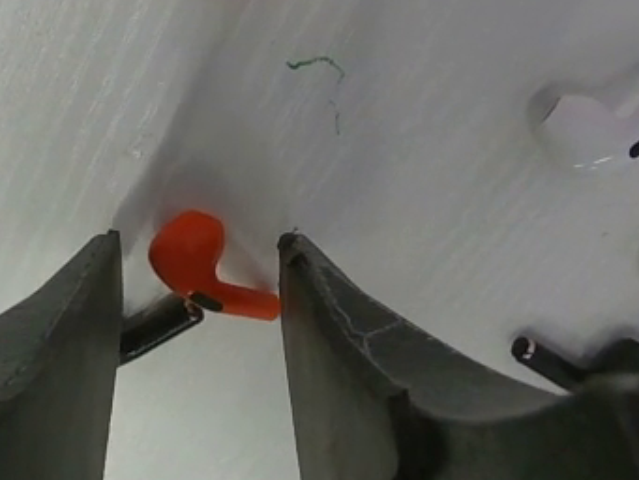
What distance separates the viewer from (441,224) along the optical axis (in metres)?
0.16

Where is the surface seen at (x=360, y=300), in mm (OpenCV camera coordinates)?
(6, 9, 110)

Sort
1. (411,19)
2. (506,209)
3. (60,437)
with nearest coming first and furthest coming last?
(60,437) → (411,19) → (506,209)

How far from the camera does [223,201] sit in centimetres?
14.8

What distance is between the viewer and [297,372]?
0.410 feet

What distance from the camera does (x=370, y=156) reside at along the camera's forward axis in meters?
0.15

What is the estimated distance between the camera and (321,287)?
113 mm

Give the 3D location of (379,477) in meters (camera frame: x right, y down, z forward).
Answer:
(0.005, 0.022, 0.071)

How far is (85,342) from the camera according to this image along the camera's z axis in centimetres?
9.8

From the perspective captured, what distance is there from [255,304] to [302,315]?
4.1 centimetres

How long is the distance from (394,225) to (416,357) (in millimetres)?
68

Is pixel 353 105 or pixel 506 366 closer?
pixel 353 105

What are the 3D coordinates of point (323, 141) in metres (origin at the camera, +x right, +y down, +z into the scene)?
(0.001, -0.019, 0.144)

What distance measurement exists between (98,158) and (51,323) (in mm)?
55

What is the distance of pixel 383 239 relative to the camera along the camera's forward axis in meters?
0.16

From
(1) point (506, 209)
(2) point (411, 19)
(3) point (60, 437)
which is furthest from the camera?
(1) point (506, 209)

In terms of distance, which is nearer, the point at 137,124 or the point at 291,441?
the point at 137,124

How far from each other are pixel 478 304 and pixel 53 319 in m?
0.10

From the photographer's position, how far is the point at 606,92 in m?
0.15

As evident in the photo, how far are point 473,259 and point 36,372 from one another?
4.19 inches

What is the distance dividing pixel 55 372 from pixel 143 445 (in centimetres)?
10.5

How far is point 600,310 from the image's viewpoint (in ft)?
0.57
